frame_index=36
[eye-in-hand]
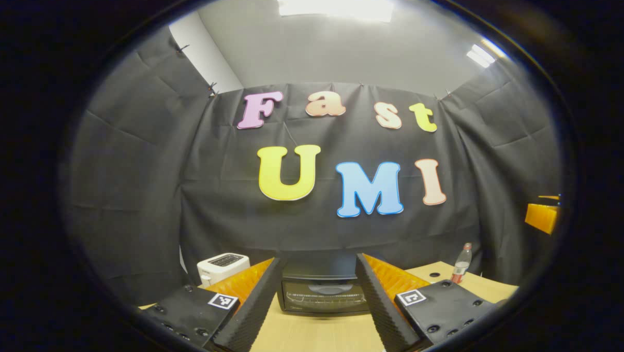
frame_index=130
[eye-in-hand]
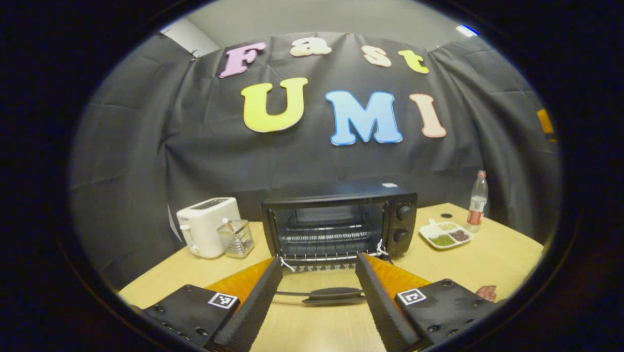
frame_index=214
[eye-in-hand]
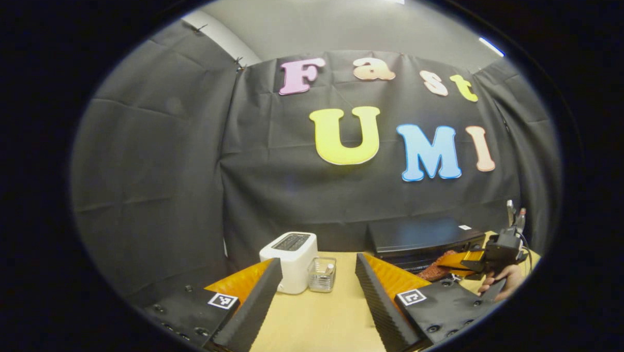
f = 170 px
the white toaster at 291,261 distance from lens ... 38.9 centimetres.
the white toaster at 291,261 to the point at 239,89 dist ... 119.7 centimetres.
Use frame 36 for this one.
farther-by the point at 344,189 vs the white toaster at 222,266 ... 39.9 centimetres.
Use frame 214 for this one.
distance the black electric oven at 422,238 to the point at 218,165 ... 94.1 centimetres.
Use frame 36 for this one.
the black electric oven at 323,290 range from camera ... 36.2 centimetres.
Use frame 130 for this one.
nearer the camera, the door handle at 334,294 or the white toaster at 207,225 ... The door handle.
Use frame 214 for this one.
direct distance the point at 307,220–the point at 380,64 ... 123.3 centimetres.
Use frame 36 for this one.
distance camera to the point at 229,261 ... 52.3 centimetres.
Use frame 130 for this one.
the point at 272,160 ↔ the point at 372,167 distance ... 46.5 centimetres.
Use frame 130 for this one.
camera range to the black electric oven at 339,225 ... 53.4 centimetres.
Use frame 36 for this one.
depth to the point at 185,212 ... 74.8 centimetres.
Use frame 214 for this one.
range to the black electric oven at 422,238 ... 35.3 centimetres.
